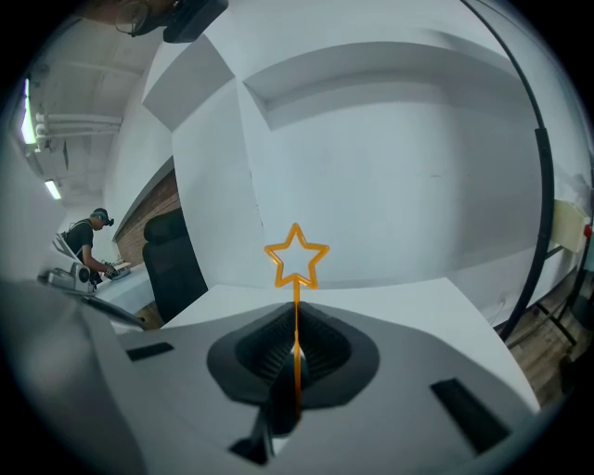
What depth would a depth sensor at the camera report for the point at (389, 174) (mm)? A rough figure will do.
404
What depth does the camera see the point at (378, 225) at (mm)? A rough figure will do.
462
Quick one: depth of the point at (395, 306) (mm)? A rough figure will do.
252
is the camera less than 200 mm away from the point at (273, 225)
no
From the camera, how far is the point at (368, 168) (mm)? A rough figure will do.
421
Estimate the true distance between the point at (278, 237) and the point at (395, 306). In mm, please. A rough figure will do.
386
